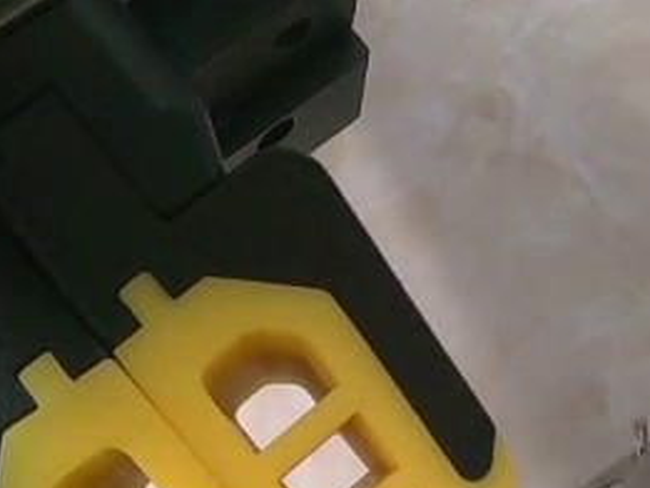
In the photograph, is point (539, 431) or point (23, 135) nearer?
point (23, 135)

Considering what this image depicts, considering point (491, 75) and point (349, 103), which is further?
point (491, 75)

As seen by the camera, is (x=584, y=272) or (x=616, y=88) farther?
(x=616, y=88)

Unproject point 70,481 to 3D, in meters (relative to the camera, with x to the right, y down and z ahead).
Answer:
(-0.024, 0.023, 0.094)

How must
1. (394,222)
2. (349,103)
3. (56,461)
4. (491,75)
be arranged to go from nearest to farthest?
(56,461) → (349,103) → (394,222) → (491,75)

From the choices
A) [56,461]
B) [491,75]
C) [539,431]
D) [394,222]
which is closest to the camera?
[56,461]

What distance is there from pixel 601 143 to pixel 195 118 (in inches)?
8.68

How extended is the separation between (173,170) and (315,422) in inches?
1.11

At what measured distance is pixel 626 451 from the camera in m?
0.24

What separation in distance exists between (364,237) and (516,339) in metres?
0.17

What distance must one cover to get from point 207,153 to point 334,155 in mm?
228

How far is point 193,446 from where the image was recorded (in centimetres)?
9.6

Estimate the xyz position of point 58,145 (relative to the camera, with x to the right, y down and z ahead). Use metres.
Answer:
(-0.024, -0.009, 0.093)

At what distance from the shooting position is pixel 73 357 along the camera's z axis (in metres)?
0.09

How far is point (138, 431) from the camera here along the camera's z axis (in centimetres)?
9.4

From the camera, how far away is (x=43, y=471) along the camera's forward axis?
0.09 m

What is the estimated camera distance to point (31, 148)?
0.09 m

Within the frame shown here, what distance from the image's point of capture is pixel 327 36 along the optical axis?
13.8cm

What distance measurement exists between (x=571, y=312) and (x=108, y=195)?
192 millimetres

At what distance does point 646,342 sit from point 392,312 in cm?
17.1

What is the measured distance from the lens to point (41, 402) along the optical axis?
93mm

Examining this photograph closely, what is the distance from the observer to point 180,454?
3.76 inches

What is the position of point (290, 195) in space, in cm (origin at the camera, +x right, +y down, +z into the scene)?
(-0.3, -0.5, 9.8)
